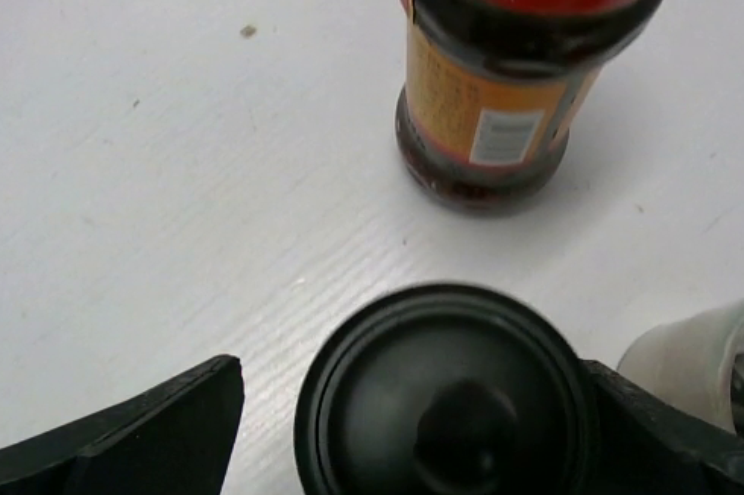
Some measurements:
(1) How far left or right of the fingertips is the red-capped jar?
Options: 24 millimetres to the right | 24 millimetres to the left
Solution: 24 millimetres to the right
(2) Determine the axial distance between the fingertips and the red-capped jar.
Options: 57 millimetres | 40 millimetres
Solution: 40 millimetres
